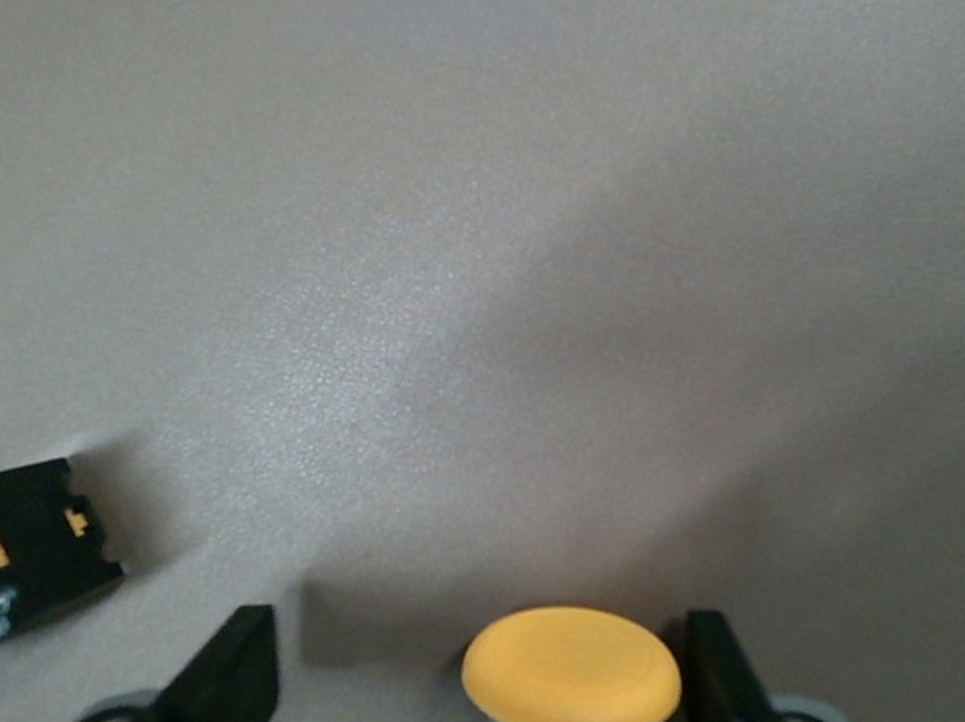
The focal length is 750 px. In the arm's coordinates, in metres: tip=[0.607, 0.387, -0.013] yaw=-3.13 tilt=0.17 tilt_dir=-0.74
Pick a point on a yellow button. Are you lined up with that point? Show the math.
Yellow button: at (553, 674)
Spot straight below the gripper: (489, 632)
Error right in the image: about 0.018 m
Error up in the image: about 0.006 m, ignoring height (the point only appears below the landing spot because of the viewpoint)
Image right, in the arm's axes = (cos(yaw), sin(yaw)) = (cos(-3.13), sin(-3.13)) = (-1.000, -0.012)
Image up, in the arm's axes = (-sin(yaw), cos(yaw)) = (0.012, -1.000)
Move = error right * image right + error up * image up = 0.018 * (-1.000, -0.012) + 0.006 * (0.012, -1.000) = (-0.018, -0.006) m
Target = tip + move = (0.607, 0.387) + (-0.018, -0.006) = (0.589, 0.381) m
Distance to move = sqrt((-0.018)^2 + (-0.006)^2) = 0.019 m
Lined up (within 0.02 m)? 0.019 < 0.02, so yes
